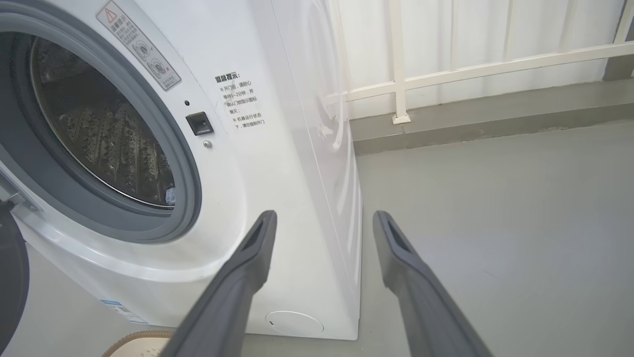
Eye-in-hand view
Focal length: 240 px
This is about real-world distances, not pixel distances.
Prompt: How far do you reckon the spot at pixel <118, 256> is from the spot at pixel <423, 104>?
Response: about 1.088 m

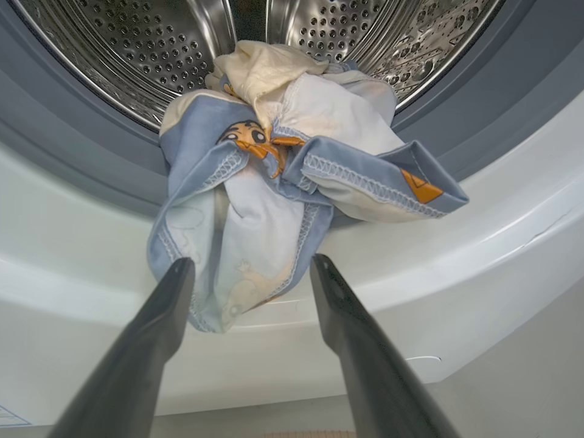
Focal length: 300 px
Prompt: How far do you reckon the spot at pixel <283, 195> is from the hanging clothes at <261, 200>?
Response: about 0.012 m

